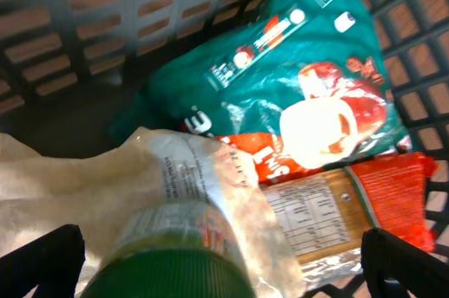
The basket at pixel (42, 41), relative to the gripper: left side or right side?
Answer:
left
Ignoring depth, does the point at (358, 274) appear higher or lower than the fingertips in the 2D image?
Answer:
lower
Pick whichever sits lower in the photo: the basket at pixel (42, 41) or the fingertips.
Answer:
the fingertips
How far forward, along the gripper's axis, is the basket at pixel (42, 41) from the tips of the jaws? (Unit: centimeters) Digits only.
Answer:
7.8
